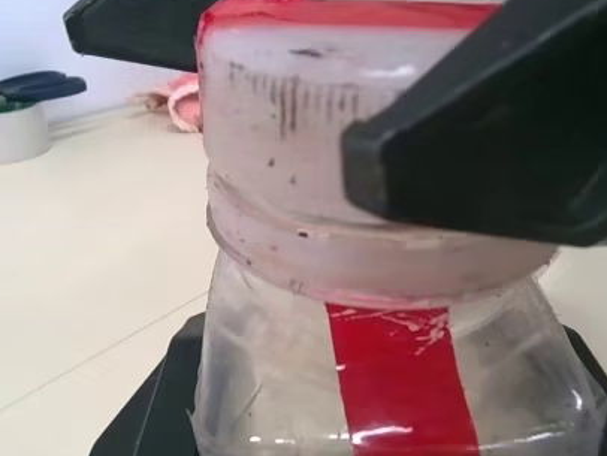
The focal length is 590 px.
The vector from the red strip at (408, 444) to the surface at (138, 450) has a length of 0.03 meters.
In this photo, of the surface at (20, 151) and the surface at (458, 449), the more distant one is the surface at (20, 151).
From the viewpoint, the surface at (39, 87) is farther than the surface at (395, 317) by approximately 0.53 meters.
